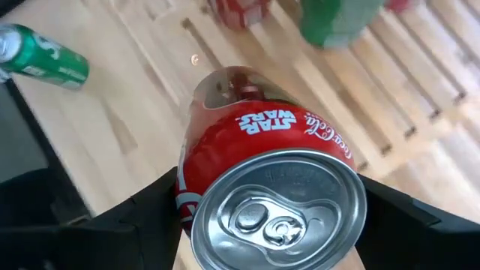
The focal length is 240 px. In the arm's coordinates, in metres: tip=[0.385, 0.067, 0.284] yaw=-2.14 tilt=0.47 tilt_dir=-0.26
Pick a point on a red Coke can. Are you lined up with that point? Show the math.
Red Coke can: at (272, 198)
Spot straight below the gripper: (268, 176)
Gap right in the picture ~ 0.003 m
Gap up in the picture ~ -0.003 m
Picture right, in the arm's axes = (cos(yaw), sin(yaw)) = (cos(-2.14), sin(-2.14)) = (-0.539, -0.842)
Picture up, in the arm's axes = (-sin(yaw), cos(yaw)) = (0.842, -0.539)
Move = gap right * picture right + gap up * picture up = 0.003 * (-0.539, -0.842) + (-0.003) * (0.842, -0.539) = (-0.004, -0.001) m
Target = tip + move = (0.385, 0.067) + (-0.004, -0.001) = (0.381, 0.066) m
Distance to move = sqrt((-0.004)**2 + (-0.001)**2) = 0.004 m
Lined up (within 0.02 m)? 0.004 < 0.02, so yes
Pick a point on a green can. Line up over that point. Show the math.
Green can: at (35, 57)
Spot straight below the gripper: (268, 176)
Gap right in the picture ~ -0.329 m
Gap up in the picture ~ 0.143 m
Picture right, in the arm's axes = (cos(yaw), sin(yaw)) = (cos(-2.14), sin(-2.14)) = (-0.539, -0.842)
Picture up, in the arm's axes = (-sin(yaw), cos(yaw)) = (0.842, -0.539)
Move = gap right * picture right + gap up * picture up = -0.329 * (-0.539, -0.842) + 0.143 * (0.842, -0.539) = (0.298, 0.200) m
Target = tip + move = (0.385, 0.067) + (0.298, 0.200) = (0.683, 0.267) m
Distance to move = sqrt(0.298**2 + 0.200**2) = 0.359 m
Lined up before the move (within 0.02 m)? 0.359 >= 0.02, so no
